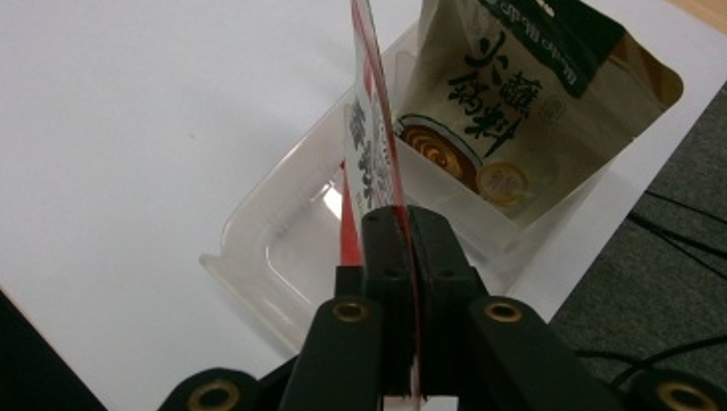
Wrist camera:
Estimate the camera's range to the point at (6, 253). 30.3 cm
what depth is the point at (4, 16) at 37.0 cm
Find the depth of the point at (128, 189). 31.5 cm
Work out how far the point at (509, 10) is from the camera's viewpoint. 18.5 cm
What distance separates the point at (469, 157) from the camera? 24.4 cm
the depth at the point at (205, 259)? 29.3 cm
